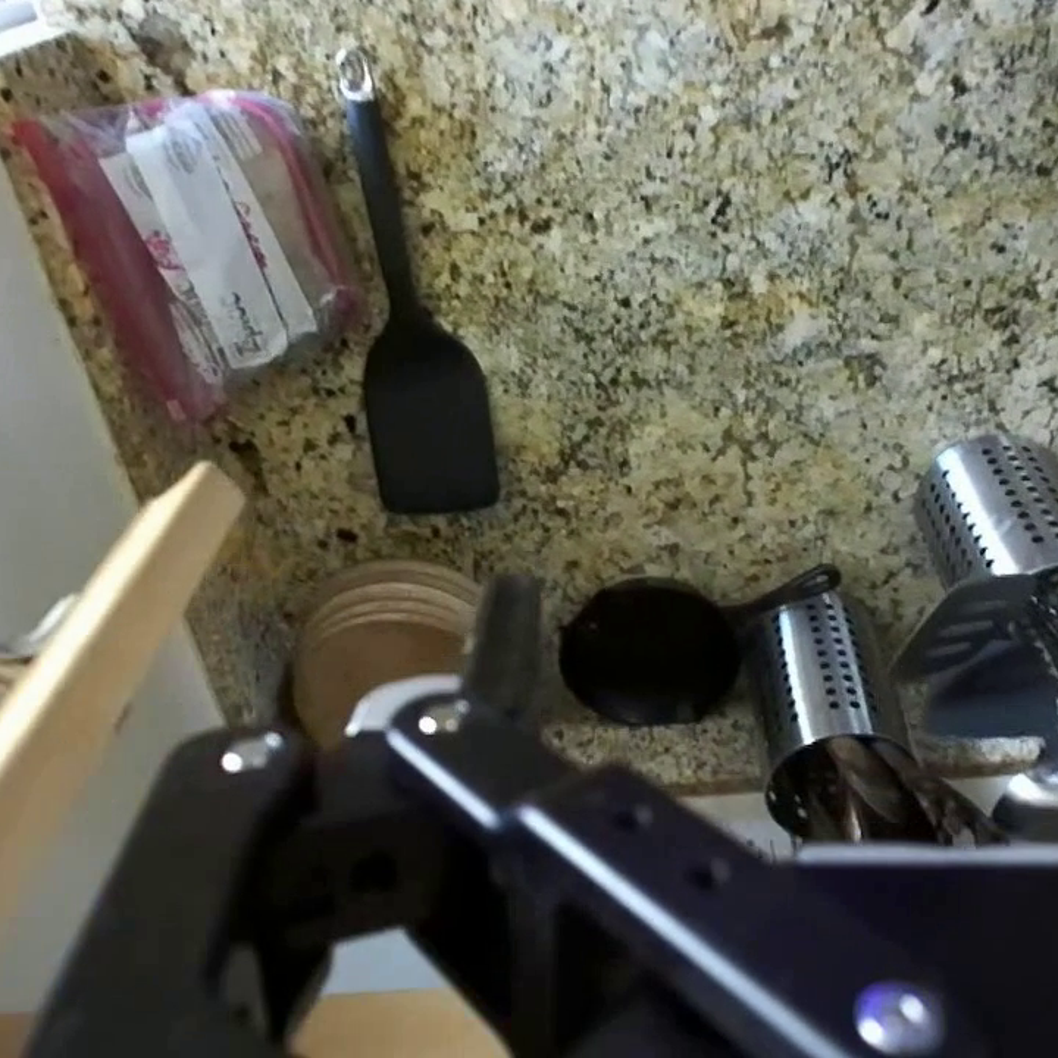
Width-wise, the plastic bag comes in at 16.0 cm.
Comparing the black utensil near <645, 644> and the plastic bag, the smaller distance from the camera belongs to the plastic bag.
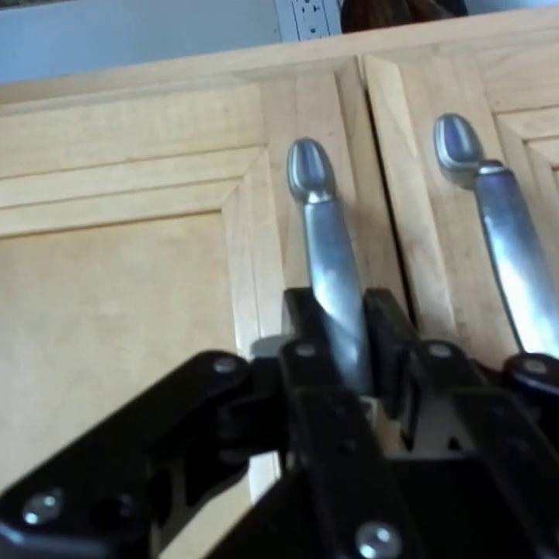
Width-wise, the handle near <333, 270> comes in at 1.4 cm.
